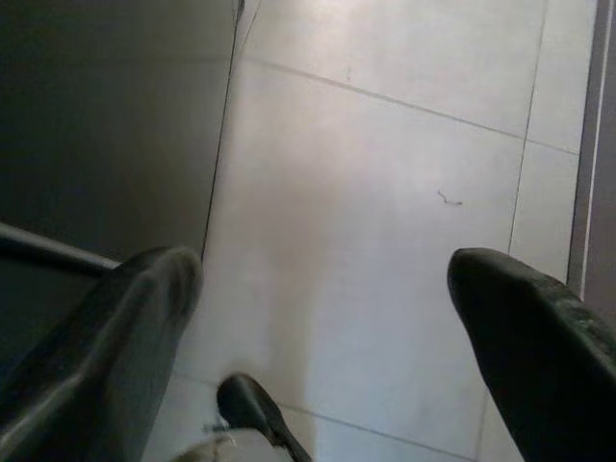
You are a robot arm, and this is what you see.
Estimate the camera's range to the surface at (588, 325). Report lengths in centimeters. Digits only. 6.2
More than 10 cm between the camera and the surface at (163, 315)? nope
Estimate how far from the lens the surface at (351, 69) is. Report lengths in centimeters. Digits only. 66.9
At what distance from the camera does the surface at (216, 263) appear? Report lengths in centimeters. Digits only. 60.3
From where the camera is, is the surface at (287, 382) the more distant one compared to the surface at (490, 66)? nope
What's the camera's distance to the surface at (280, 348)? Report lengths in centimeters. Digits only. 60.0
What is the Euclidean distance between the surface at (280, 348) and the surface at (351, 69)? Report lengths in centimeters. Digits only. 47.7
how far is it the surface at (490, 66) to the surface at (216, 263)
Report lengths in centimeters. Digits only. 60.1
